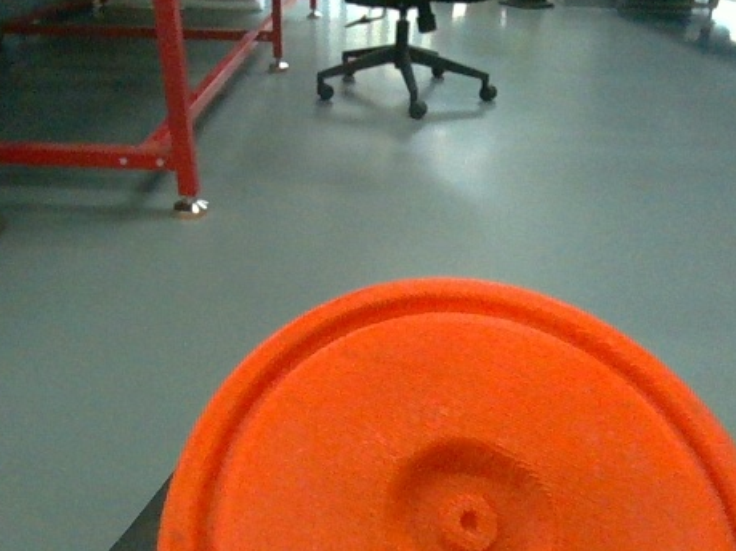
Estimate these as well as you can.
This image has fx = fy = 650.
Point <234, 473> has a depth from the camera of 7 cm.
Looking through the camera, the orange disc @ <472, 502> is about 7 cm away.
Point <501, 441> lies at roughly 7 cm from the camera.
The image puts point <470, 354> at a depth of 7 cm.
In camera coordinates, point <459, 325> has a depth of 7 cm.
